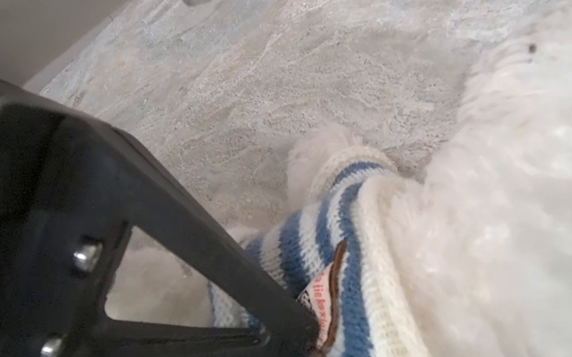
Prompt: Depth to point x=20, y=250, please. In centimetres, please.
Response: 8.9 centimetres.

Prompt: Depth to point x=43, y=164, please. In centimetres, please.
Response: 8.9 centimetres.

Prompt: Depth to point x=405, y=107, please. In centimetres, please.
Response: 25.5 centimetres.

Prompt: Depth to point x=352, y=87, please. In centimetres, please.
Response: 28.7 centimetres.

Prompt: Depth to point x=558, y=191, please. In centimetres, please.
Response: 9.7 centimetres.

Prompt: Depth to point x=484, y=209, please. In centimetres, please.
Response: 10.7 centimetres.

